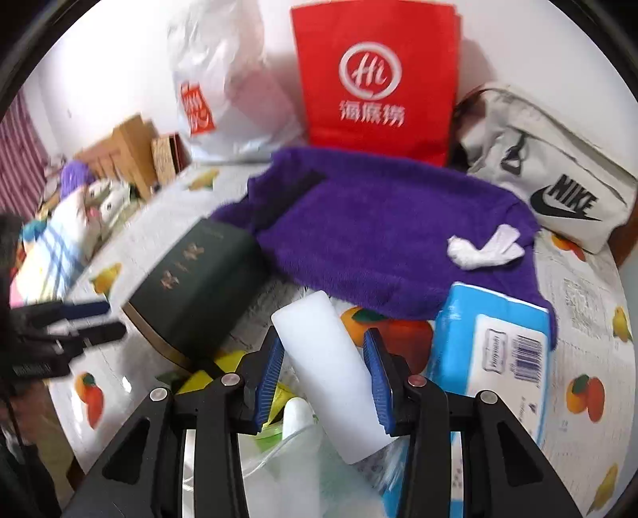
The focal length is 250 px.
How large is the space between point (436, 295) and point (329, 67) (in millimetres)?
330

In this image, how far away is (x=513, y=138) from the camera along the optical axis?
0.722ft

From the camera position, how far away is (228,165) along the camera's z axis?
40.9 cm

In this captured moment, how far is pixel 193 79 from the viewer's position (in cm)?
25.4

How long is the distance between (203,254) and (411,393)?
18.1cm

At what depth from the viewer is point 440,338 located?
5.89 inches

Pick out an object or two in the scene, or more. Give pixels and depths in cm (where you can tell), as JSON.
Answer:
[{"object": "white foam block", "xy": [330, 366], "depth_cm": 9.9}, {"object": "purple towel", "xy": [379, 238], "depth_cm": 25.7}, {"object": "grey Nike pouch", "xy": [558, 195]}, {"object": "blue tissue pack", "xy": [498, 358], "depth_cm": 11.5}, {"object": "crumpled white tissue", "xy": [486, 251], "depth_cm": 20.7}]

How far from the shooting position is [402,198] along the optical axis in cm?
30.0

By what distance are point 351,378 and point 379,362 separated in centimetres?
1.7

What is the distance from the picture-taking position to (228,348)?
199 millimetres

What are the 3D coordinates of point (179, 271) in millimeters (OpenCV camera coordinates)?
(-118, 0, 175)

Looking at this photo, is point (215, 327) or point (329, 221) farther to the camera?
point (329, 221)

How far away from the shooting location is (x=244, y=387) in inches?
2.73

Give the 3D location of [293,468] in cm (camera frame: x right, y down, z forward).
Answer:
(-1.6, 10.6, 9.9)

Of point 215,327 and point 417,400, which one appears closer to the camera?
point 417,400

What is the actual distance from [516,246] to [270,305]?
0.253m

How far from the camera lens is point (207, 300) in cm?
16.8

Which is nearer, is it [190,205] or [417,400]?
[417,400]
